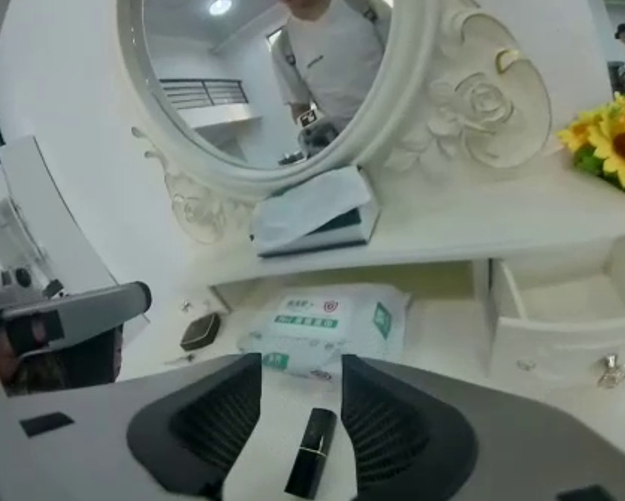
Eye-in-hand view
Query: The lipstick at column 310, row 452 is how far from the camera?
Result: 143mm
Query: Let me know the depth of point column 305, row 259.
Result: 266mm
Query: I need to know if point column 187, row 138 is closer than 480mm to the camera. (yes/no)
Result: Yes
